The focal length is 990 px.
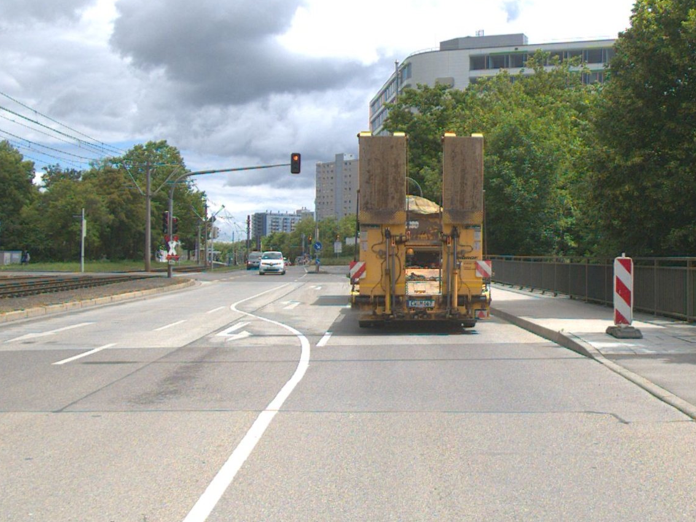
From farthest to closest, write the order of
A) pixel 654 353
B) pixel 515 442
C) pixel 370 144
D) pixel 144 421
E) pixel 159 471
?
1. pixel 370 144
2. pixel 654 353
3. pixel 144 421
4. pixel 515 442
5. pixel 159 471

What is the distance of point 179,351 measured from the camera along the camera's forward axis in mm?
15277

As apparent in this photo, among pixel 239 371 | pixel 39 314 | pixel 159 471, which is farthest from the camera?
pixel 39 314

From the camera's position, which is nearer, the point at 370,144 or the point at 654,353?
the point at 654,353

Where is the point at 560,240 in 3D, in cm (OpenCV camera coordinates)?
(1244, -115, 5734)

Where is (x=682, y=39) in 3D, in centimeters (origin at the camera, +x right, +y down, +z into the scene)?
(722, -458, 2081)

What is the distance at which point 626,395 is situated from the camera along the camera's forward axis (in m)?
10.3

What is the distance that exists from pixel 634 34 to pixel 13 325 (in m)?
14.8

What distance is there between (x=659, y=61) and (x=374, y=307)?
382 inches

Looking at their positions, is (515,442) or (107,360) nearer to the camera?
(515,442)

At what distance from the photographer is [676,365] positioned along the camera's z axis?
12.4 meters

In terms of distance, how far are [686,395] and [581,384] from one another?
1468 mm

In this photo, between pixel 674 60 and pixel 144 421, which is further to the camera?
pixel 674 60

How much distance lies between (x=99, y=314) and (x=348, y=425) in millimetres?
18617

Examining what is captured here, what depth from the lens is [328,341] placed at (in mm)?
16764

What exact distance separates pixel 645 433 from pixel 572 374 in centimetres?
376

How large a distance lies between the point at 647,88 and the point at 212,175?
33877 millimetres

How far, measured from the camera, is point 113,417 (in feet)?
30.4

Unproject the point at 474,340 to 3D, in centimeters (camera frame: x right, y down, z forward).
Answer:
(214, 129, 1668)

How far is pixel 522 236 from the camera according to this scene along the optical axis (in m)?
53.5

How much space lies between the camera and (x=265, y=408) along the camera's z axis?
9.77 m

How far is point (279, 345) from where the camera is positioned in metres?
16.3

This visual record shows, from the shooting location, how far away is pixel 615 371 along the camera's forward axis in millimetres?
12118
